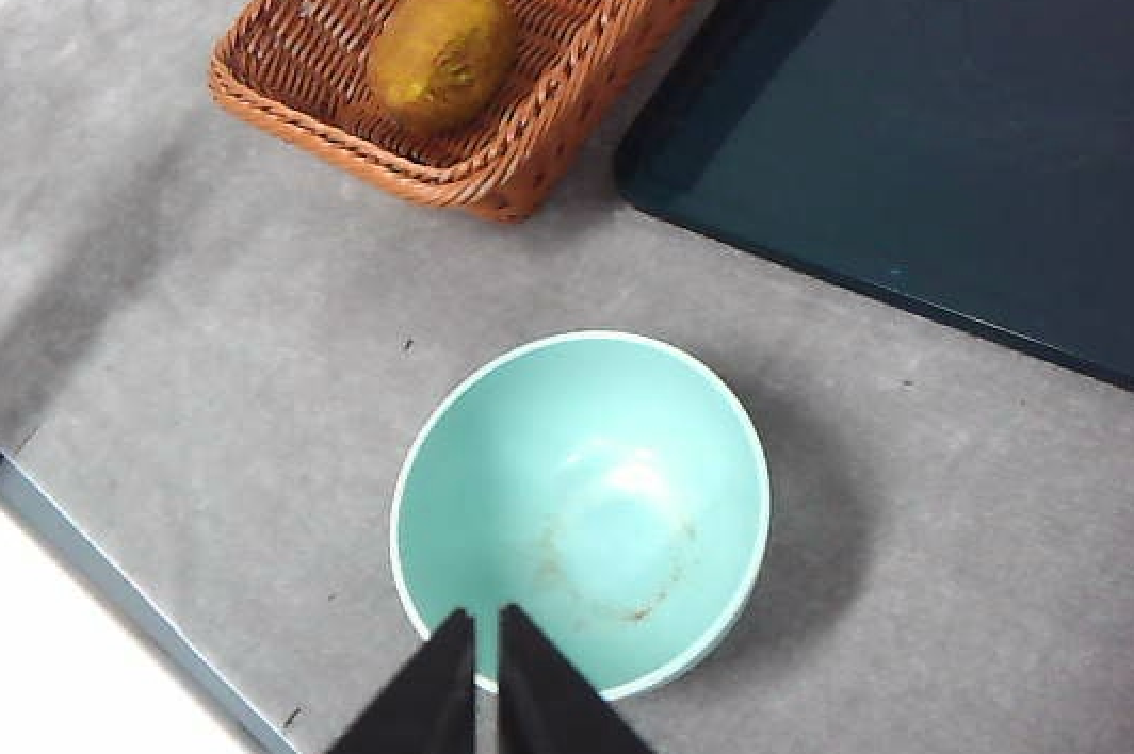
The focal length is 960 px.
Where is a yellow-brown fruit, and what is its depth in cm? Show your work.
Location: (442, 52)
Opposite edges: (390, 15), (496, 90)
Span in pixels = √((496 - 390)² + (90 - 15)²) = 130 px
Physical span ≈ 5.6 cm
Distance from the camera = focal length · physical span / span in pixels = 960 · 5.6 / 130 = 41.4 cm
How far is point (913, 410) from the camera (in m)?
0.32
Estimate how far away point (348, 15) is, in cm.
47.9
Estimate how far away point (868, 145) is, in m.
0.36
